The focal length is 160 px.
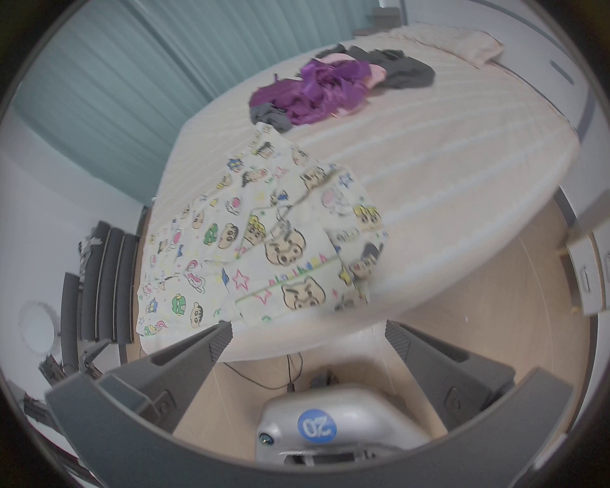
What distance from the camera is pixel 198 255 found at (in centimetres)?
31.1

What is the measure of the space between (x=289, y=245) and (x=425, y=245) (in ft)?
0.578

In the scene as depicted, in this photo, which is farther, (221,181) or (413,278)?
(221,181)

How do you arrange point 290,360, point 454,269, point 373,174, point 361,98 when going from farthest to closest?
point 290,360
point 361,98
point 373,174
point 454,269

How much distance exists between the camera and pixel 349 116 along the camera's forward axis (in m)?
0.309

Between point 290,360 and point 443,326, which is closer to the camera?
point 443,326

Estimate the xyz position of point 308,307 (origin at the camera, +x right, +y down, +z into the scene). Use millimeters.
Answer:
(4, 79, 197)

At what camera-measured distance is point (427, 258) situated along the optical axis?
0.179 m

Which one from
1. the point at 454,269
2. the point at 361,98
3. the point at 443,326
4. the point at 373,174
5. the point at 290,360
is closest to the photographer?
the point at 454,269

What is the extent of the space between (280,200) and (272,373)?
697 millimetres

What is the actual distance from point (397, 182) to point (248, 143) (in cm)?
38.6

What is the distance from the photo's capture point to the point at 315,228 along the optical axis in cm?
19.4

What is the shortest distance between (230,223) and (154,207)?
540mm

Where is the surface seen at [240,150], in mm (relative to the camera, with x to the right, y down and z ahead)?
(-178, -259, 398)

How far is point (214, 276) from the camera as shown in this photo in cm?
25.1

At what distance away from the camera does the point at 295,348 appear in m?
0.219

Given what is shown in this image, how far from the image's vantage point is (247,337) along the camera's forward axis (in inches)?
8.76

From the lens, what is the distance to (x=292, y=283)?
195 mm

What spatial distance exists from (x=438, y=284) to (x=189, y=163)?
0.799 m

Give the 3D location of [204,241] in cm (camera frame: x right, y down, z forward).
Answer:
(-21.2, -0.6, 31.6)

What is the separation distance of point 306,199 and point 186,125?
4.319 feet

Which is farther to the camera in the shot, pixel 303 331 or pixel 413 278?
pixel 303 331

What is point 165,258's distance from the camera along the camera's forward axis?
0.360 m
